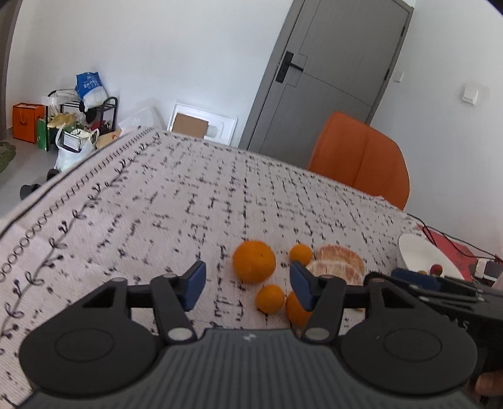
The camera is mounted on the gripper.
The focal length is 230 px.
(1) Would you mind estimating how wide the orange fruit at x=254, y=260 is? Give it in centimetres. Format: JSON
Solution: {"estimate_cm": 3.8}
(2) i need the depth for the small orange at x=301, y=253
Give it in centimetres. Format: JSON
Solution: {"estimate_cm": 23.7}
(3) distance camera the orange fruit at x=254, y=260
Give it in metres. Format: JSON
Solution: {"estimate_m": 0.192}
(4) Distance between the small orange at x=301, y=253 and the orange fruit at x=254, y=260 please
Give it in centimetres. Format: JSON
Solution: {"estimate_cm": 6.7}
